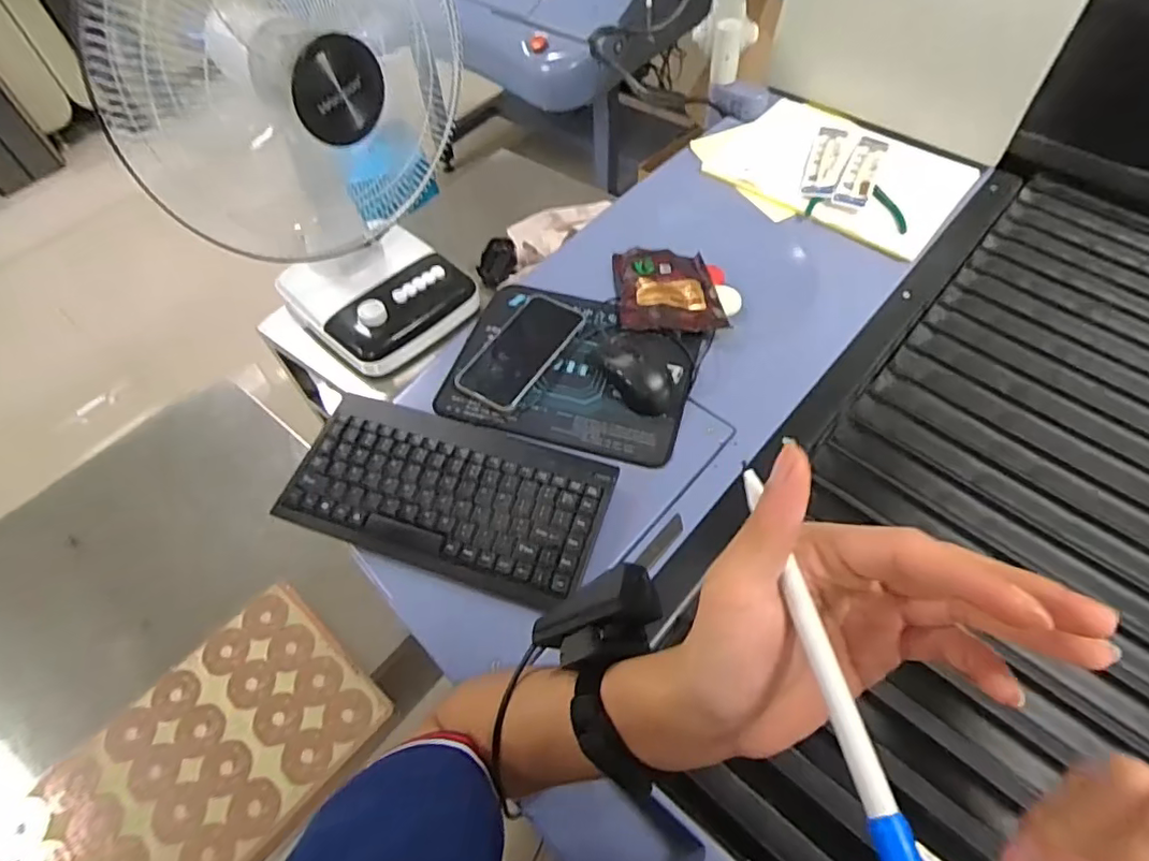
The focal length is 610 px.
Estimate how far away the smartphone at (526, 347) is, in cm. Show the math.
Edges: (561, 302), (478, 400)
Actual span across the view ≈ 14.5 cm
Span in the image = √((561 - 478)² + (400 - 302)²) = 128 px
Depth = focal length · actual span / span in the image = 610 · 14.5 / 128 = 69.1 cm
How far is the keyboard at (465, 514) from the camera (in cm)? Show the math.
Edges: (310, 449), (593, 545)
Actual span across the view ≈ 28.1 cm
Span in the image = √((593 - 310)² + (545 - 449)²) = 299 px
Depth = focal length · actual span / span in the image = 610 · 28.1 / 299 = 57.3 cm
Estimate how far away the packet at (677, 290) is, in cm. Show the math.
Edges: (615, 292), (716, 292)
Actual span across the view ≈ 12.4 cm
Span in the image = 716 - 615 = 101 px
Depth = focal length · actual span / span in the image = 610 · 12.4 / 101 = 74.9 cm
